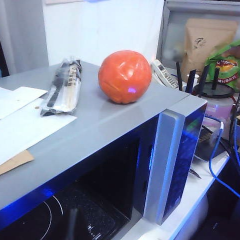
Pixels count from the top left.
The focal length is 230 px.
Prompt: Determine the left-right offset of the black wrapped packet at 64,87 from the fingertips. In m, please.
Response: left by 0.042

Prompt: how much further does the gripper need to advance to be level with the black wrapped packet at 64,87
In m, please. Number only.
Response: 0.273

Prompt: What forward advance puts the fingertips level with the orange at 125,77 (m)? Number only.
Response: 0.223

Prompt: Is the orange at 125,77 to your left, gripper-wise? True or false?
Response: False.

